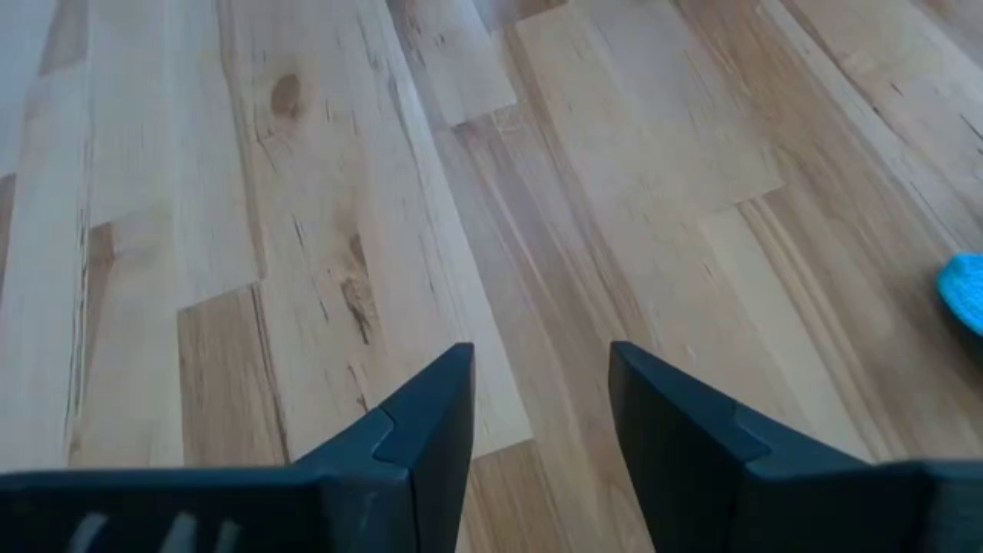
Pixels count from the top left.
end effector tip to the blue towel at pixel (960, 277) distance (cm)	15
